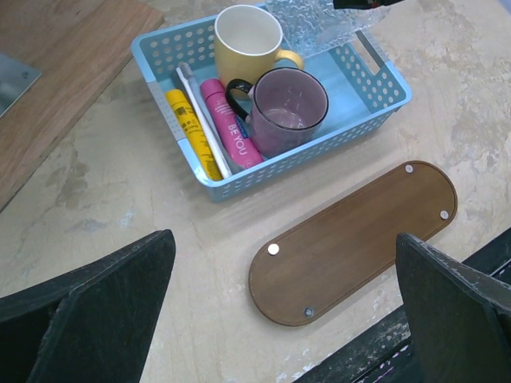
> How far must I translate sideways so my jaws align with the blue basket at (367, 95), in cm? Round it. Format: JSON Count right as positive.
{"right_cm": 10}
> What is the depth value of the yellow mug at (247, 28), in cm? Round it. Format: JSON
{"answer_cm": 46}
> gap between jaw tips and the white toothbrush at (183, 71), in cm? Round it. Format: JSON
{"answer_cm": 40}
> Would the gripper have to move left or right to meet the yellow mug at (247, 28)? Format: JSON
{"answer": "left"}
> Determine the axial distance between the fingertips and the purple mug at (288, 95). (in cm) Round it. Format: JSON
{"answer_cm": 31}
